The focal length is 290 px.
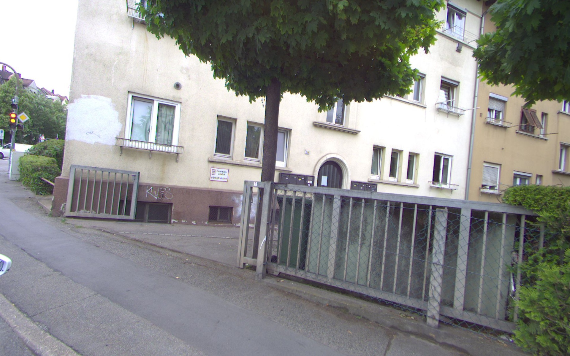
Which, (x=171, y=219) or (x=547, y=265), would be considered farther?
(x=171, y=219)

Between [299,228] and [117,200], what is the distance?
16.7 ft

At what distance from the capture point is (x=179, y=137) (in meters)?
7.55

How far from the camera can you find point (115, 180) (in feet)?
22.4

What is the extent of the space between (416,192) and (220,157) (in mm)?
7514

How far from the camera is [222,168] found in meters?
8.04

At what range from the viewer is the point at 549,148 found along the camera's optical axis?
1446 cm

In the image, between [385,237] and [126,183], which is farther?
[126,183]

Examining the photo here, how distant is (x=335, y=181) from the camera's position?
441 inches

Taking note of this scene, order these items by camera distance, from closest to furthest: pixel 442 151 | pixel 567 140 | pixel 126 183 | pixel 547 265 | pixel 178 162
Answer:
1. pixel 547 265
2. pixel 126 183
3. pixel 178 162
4. pixel 442 151
5. pixel 567 140

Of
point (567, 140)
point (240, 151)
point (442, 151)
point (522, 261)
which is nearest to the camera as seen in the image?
point (522, 261)

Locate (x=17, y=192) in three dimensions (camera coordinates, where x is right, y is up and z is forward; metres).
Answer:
(-7.82, -0.18, 8.50)

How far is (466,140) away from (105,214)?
521 inches

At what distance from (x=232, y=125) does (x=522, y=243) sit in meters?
6.88

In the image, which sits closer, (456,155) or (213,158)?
(213,158)

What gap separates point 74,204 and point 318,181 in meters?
6.46

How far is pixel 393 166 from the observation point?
510 inches

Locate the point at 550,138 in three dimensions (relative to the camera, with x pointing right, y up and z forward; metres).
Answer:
(13.09, 2.26, 14.51)

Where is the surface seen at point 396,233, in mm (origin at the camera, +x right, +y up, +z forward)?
(1214, -504, 3235)

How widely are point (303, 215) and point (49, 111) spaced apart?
70.3 m

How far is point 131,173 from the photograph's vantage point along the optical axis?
6916mm

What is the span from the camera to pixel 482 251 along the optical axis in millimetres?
2810

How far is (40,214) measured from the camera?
21.0ft
